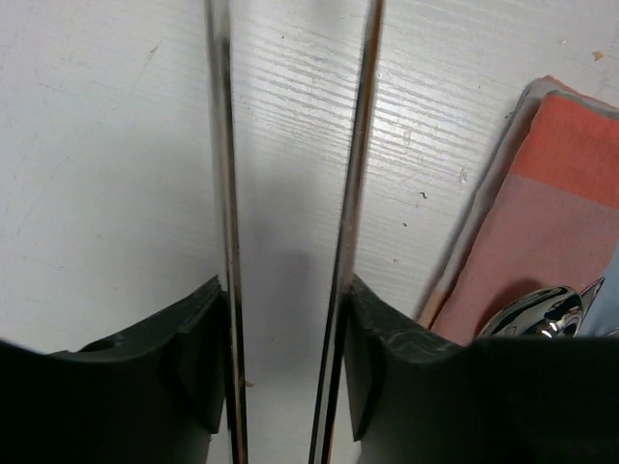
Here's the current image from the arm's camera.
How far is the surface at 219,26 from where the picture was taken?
6.6 in

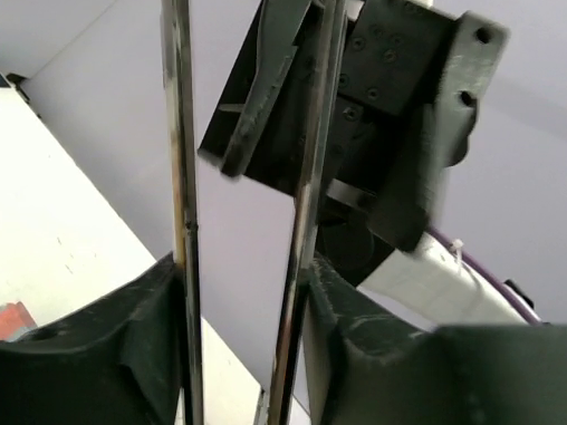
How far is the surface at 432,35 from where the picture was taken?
7.5 in

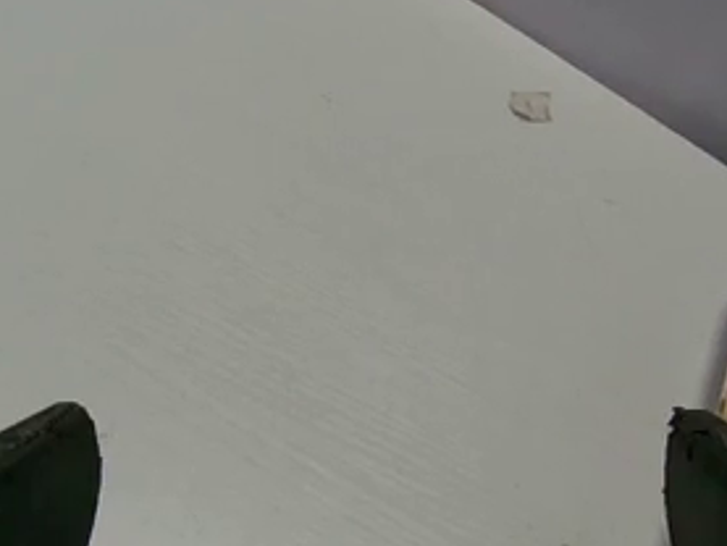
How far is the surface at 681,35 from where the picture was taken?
23.0 in

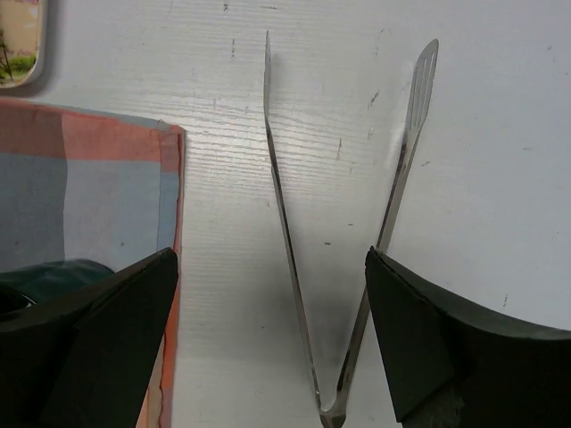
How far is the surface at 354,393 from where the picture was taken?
10.3 in

